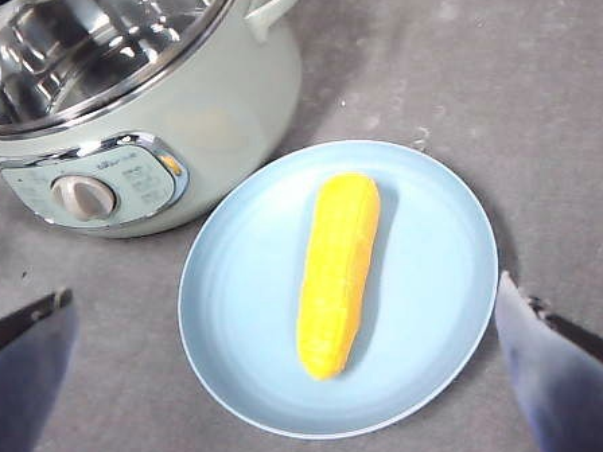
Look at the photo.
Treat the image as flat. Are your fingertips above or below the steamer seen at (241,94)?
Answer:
below
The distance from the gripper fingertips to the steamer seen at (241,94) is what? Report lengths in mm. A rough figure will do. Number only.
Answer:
280
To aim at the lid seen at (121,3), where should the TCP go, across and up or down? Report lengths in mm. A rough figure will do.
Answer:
left by 144; up by 31
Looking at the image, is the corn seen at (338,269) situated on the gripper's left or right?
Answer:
right
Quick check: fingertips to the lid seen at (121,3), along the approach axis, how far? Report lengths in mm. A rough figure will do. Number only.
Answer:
425
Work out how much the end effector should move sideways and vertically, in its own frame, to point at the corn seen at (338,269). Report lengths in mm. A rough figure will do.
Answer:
right by 27; down by 98
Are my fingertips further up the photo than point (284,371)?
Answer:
yes
